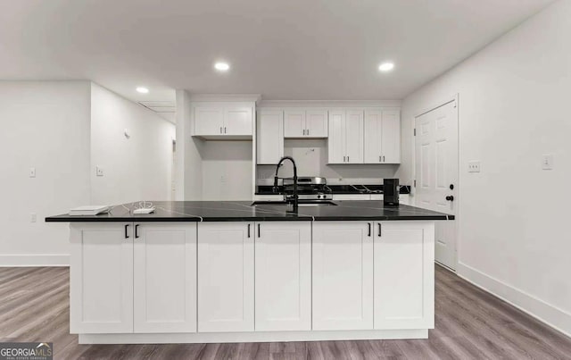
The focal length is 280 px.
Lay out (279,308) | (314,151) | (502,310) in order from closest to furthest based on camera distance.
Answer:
(279,308) < (502,310) < (314,151)

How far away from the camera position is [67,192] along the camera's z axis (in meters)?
3.93

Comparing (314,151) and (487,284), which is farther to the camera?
(314,151)

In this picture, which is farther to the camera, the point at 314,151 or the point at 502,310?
the point at 314,151

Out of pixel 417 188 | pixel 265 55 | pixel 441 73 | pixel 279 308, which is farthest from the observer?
pixel 417 188

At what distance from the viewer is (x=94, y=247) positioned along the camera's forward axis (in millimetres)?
1947

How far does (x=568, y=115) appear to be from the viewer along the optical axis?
211 centimetres

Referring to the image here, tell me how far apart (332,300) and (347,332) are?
0.93 feet

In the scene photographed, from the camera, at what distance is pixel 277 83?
13.2ft

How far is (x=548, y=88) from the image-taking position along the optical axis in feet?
7.45

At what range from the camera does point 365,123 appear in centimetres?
495

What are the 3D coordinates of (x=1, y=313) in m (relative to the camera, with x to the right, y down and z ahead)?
(-2.46, 1.16, 2.46)

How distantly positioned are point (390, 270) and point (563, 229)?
4.59ft

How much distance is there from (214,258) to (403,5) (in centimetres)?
239

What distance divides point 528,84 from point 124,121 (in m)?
5.32

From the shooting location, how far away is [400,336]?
2033 mm

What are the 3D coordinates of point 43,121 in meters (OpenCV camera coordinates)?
(-3.33, -0.81, 3.91)

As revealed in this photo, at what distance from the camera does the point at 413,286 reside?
6.49 ft

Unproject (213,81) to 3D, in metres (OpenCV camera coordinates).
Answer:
(-1.00, -1.36, 3.95)

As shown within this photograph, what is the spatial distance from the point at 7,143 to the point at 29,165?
0.42 metres

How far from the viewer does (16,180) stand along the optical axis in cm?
391

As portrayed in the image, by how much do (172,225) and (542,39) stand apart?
128 inches

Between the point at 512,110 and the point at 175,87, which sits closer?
the point at 512,110
